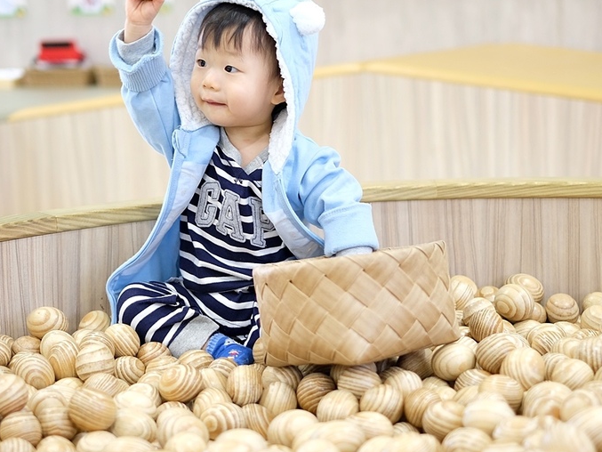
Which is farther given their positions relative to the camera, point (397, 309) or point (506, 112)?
point (506, 112)

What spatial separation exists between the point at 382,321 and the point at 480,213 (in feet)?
1.35

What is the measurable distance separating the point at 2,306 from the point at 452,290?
0.62m

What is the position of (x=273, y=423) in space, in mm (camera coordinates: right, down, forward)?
(-29, 207, 972)

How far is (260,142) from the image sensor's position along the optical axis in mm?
1308

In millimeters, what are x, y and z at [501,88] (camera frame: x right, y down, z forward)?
(415, -284, 1922)

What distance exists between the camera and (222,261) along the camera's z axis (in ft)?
4.27

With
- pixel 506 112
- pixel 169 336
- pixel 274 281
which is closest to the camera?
pixel 274 281

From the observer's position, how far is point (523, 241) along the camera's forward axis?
4.66 ft

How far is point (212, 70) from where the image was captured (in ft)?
3.96

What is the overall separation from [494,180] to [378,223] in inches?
7.7

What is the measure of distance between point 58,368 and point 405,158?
3.81ft

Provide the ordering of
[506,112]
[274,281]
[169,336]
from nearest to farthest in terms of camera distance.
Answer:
1. [274,281]
2. [169,336]
3. [506,112]

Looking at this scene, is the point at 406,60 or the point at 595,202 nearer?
the point at 595,202

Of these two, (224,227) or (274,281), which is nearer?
(274,281)

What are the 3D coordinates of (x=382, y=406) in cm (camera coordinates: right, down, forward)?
(9, 20, 101)

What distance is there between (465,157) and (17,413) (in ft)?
4.21

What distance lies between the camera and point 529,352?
1085 mm

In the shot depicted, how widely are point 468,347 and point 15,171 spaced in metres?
1.38

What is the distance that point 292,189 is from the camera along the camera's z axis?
4.18ft

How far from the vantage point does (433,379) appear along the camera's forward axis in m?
1.12

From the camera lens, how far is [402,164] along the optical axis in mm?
2128

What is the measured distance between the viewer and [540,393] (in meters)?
0.98
